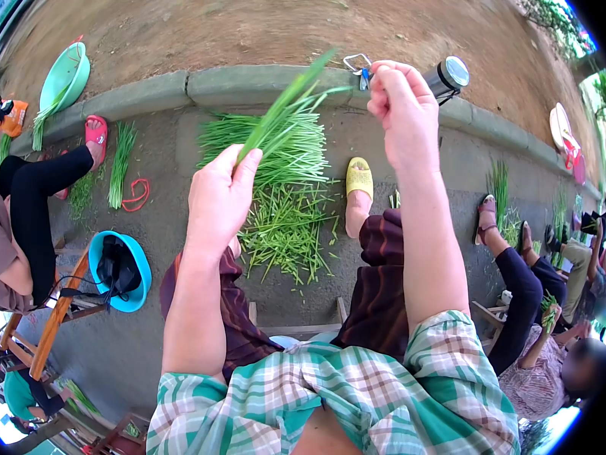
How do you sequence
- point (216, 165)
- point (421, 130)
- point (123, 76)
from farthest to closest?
point (123, 76) > point (216, 165) > point (421, 130)

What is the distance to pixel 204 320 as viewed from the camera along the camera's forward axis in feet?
0.789

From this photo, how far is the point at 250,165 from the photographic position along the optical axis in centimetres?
25.5

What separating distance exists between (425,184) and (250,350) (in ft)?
1.176

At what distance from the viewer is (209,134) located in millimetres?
688

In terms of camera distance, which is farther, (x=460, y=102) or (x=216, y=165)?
(x=460, y=102)

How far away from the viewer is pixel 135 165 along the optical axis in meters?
0.703

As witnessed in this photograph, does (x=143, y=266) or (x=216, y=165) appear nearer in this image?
(x=216, y=165)

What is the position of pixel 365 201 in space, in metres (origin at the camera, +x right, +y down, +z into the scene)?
(0.200, -0.080, 0.721)

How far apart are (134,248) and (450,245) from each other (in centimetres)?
88.9

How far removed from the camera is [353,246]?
31.58 inches

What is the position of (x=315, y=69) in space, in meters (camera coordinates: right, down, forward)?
(0.021, -0.198, 0.246)

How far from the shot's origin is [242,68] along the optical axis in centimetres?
55.4

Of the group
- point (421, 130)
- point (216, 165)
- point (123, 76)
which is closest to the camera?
point (421, 130)

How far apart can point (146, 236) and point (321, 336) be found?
2.359ft

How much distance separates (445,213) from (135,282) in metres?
0.980

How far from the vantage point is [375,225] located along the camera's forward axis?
515 millimetres

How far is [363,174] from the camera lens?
733 millimetres

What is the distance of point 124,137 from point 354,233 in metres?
0.941

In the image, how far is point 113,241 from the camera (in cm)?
65.8

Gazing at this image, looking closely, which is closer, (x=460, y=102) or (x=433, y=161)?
(x=433, y=161)

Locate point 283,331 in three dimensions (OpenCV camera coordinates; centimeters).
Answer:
(-6.2, 35.3, 73.6)

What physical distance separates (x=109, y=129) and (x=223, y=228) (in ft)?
3.047
